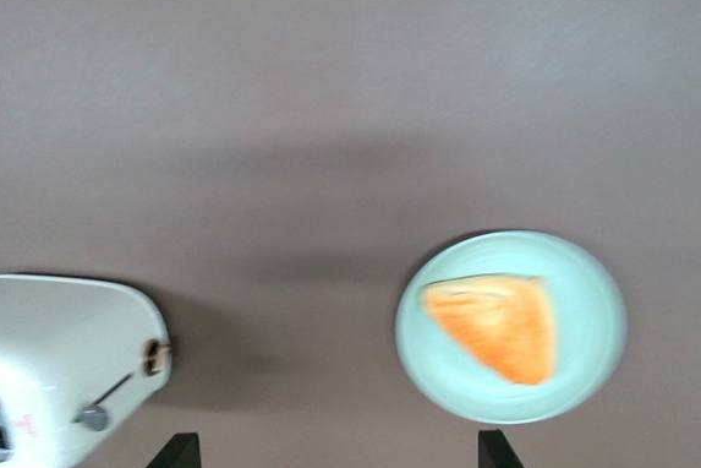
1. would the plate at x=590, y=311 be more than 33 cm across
no
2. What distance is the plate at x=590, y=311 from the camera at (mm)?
437 mm
